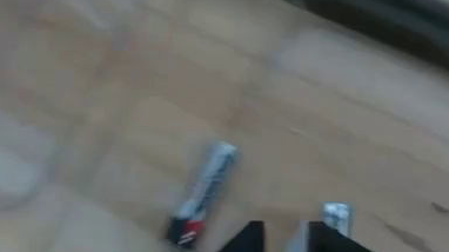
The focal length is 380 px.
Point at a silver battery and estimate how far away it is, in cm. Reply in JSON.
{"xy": [202, 193], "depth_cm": 18.0}
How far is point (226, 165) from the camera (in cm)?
18.3
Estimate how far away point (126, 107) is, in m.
0.191
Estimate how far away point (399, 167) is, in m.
0.180
